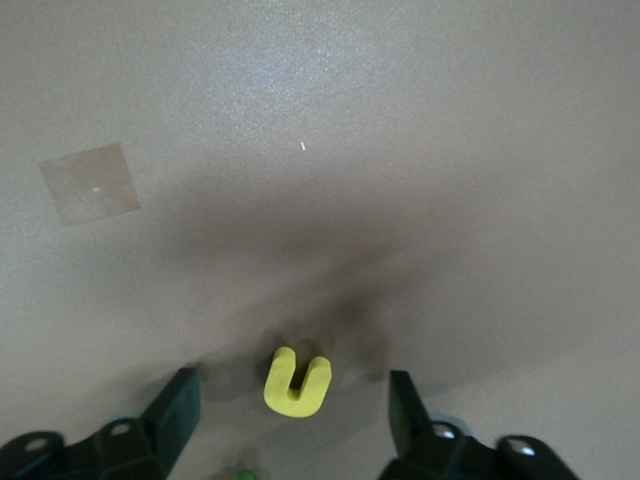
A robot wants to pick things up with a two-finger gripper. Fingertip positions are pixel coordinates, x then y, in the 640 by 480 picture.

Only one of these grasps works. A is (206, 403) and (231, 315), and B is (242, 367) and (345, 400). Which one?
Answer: B

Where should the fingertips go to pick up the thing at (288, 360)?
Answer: [[240, 367], [351, 394]]

